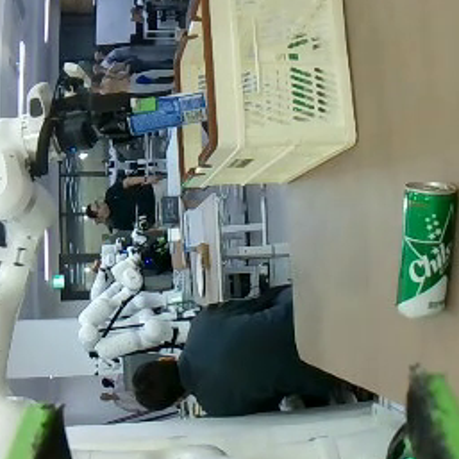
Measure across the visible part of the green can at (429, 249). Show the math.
Physical size ≈ 4.9 cm
Edges: (402, 248), (450, 251)
Size in pixels = sqrt((450 - 402)^2 + (251 - 248)^2) = 48 px
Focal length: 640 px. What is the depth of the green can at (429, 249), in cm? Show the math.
Depth = focal length * physical size / size in pixels = 640 * 4.9 / 48 = 65.3 cm
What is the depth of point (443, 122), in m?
0.641
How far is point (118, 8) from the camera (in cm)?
519.2
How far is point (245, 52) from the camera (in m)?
0.845
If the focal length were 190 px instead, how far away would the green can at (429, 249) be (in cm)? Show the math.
Depth = focal length * physical size / size in pixels = 190 * 4.9 / 48 = 19.4 cm
